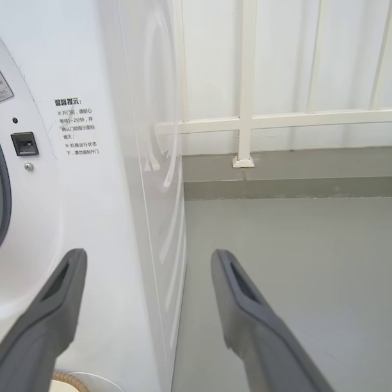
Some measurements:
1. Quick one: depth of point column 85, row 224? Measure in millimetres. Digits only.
283
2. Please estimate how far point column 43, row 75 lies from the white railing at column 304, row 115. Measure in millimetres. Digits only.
945
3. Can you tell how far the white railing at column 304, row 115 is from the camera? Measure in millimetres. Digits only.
1042
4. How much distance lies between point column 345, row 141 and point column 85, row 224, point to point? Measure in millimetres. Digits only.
1116
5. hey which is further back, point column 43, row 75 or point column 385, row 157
point column 385, row 157
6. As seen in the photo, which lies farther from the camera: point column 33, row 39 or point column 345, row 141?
point column 345, row 141
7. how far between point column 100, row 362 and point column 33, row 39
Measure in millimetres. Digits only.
376
